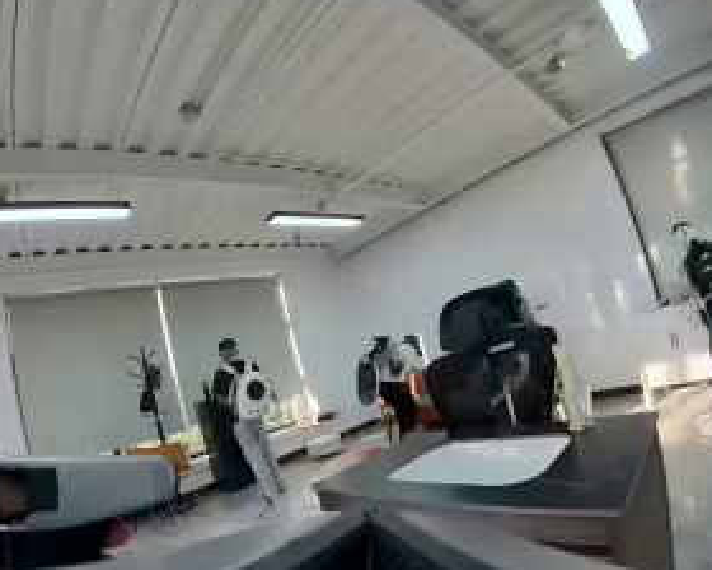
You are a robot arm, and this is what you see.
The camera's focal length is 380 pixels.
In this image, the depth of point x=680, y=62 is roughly 258 cm.
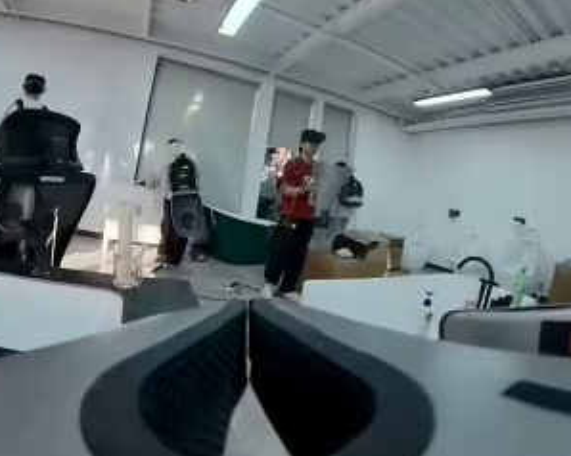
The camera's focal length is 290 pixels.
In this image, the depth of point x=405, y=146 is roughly 519 cm.
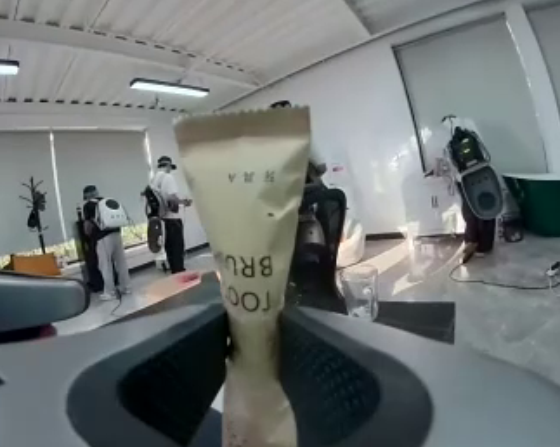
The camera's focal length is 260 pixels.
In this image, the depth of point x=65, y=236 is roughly 331 cm.
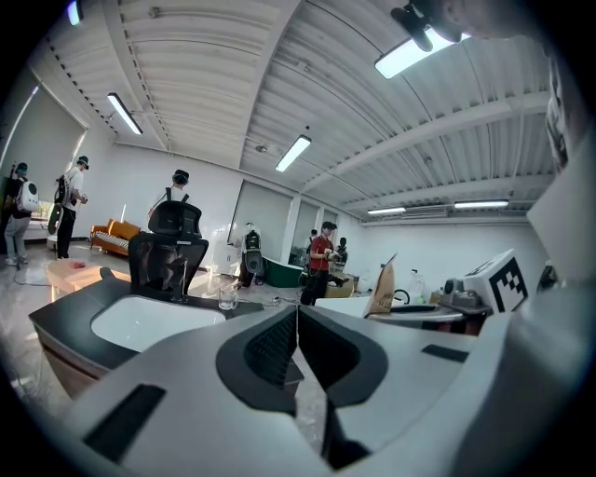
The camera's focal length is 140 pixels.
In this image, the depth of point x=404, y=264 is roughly 383 cm.
